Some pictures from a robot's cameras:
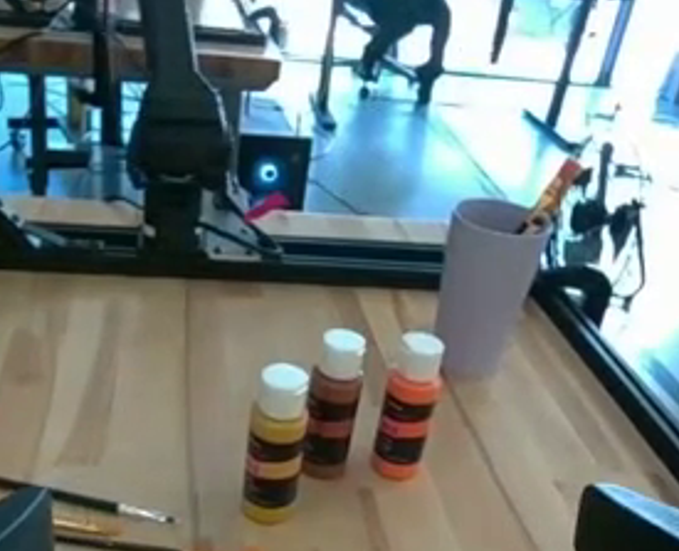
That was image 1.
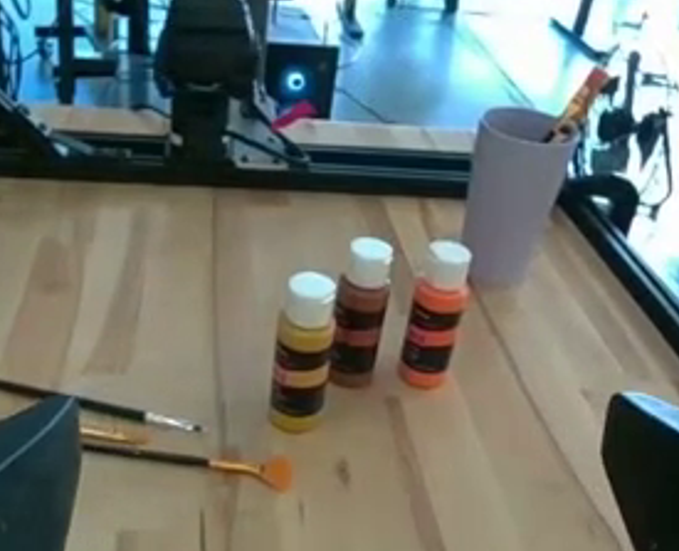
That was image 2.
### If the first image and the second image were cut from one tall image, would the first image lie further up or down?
up

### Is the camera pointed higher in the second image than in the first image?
no

